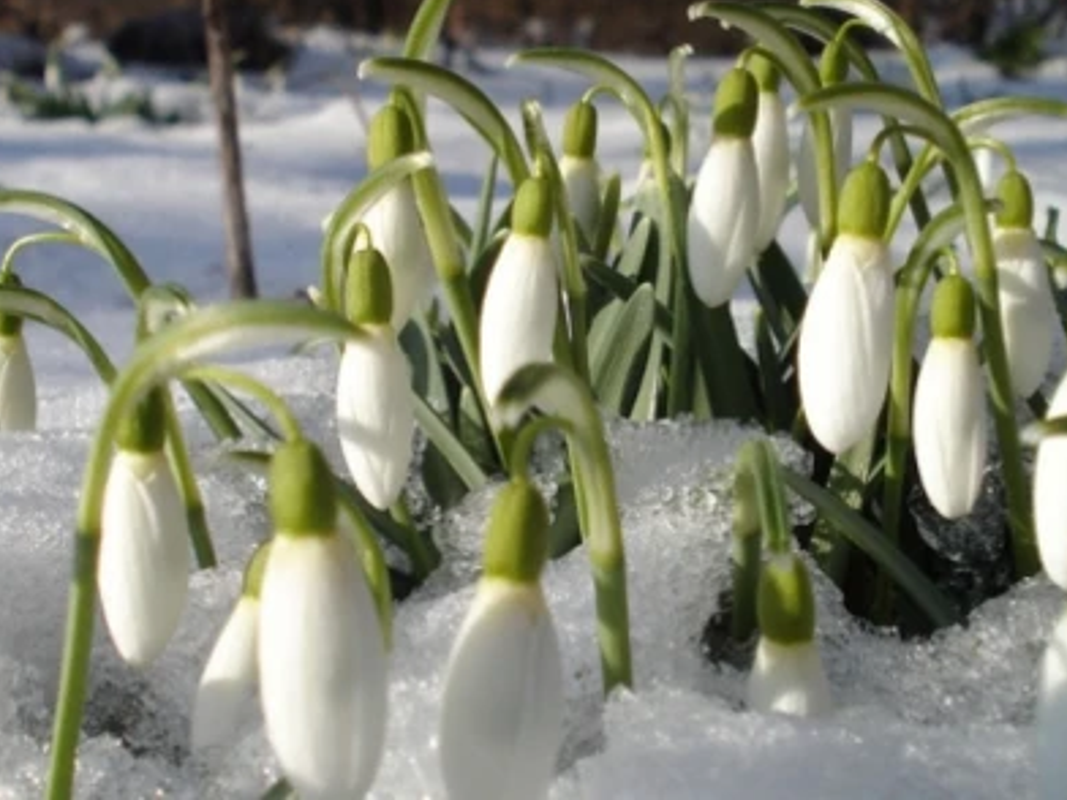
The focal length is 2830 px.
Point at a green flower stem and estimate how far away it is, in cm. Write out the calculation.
Pixel: (986, 278)
Endpoints: (894, 88), (1035, 572)
Span in the image = √((1035 − 894)² + (572 − 88)²) = 504 px
Actual span ≈ 4.7 cm
Distance = focal length × actual span / span in the image = 2830 × 4.7 / 504 = 26.4 cm
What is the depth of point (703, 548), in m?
0.286
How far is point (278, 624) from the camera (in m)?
0.213
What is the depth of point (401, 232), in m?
0.284
